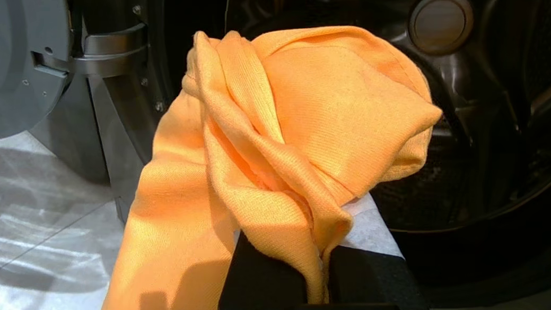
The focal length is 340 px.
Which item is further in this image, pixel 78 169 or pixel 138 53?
pixel 78 169

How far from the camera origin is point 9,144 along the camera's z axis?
0.84 metres

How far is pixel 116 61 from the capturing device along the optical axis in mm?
395

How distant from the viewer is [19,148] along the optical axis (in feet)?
2.76

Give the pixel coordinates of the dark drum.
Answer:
[515,93]

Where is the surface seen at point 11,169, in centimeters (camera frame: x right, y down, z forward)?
(-62.5, 3.5, 80.2)

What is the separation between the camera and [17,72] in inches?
14.80

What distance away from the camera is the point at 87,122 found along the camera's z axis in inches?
25.94

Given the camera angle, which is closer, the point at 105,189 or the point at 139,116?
the point at 139,116

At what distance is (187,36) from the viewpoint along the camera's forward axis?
421mm

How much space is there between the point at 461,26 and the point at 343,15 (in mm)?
228

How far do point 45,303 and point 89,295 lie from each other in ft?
0.25

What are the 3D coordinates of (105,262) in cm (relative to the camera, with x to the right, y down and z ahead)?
(-36.3, 22.9, 72.6)

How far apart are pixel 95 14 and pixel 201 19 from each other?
12.7 cm

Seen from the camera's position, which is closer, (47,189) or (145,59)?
(145,59)

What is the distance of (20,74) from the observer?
377 mm

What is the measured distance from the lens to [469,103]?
718mm

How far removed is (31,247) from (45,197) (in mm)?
121
